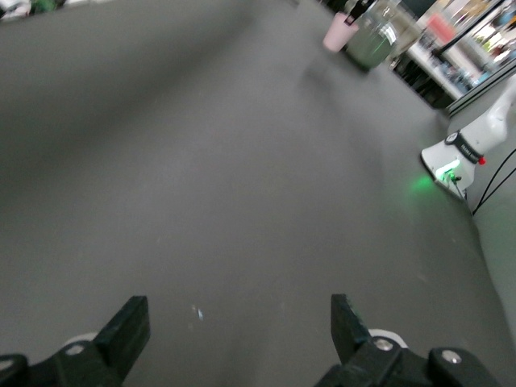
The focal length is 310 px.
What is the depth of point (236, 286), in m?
0.421
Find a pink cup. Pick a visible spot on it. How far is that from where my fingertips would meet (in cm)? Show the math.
Where the fingertips would meet: at (241, 315), depth ≈ 16.4 cm
Pink cup: at (339, 32), depth ≈ 111.5 cm
Forward = object depth - fingertip depth = 111.5 - 16.4 = 95.1 cm
Right of the fingertips ≈ 29.5 cm
Down from the fingertips ≈ -65.3 cm
Distance = √(forward² + right² + down²) = √(95.1² + 29.5² + (-65.3)²) = 119.1 cm
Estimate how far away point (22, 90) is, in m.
0.397
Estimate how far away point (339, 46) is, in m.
1.174
